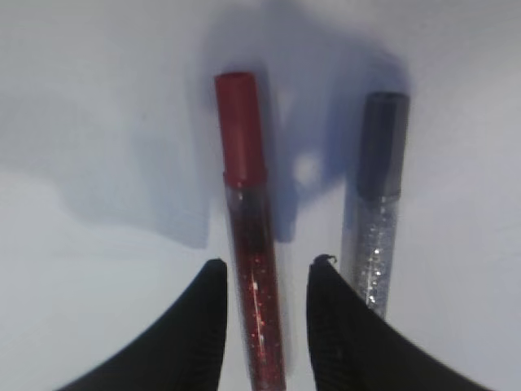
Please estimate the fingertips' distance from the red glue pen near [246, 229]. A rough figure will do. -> Roughly 2 cm.
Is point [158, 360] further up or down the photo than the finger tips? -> Down.
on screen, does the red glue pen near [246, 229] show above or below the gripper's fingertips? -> Above.
